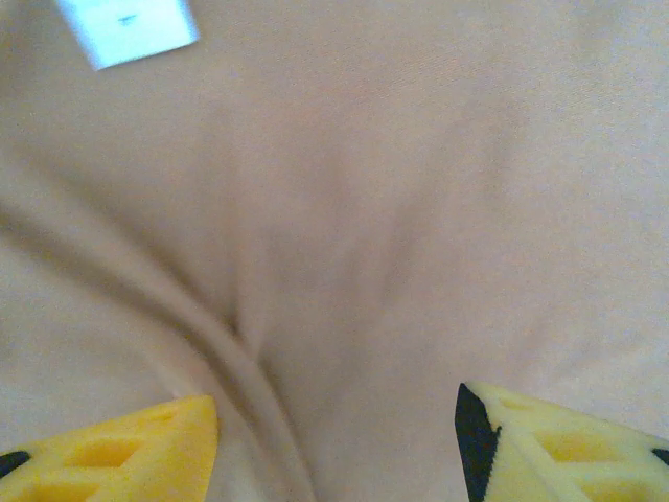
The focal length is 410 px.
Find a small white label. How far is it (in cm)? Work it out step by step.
Position in the image: (128, 29)
Opposite edges: (75, 35), (198, 35)
Size in the image = 198 - 75 = 123 px
Actual size ≈ 3.1 cm
Distance from the camera = focal length × actual size / size in the image = 410 × 3.1 / 123 = 10.3 cm
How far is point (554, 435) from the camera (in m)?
0.064
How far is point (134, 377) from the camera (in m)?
0.116
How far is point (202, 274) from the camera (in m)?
0.115
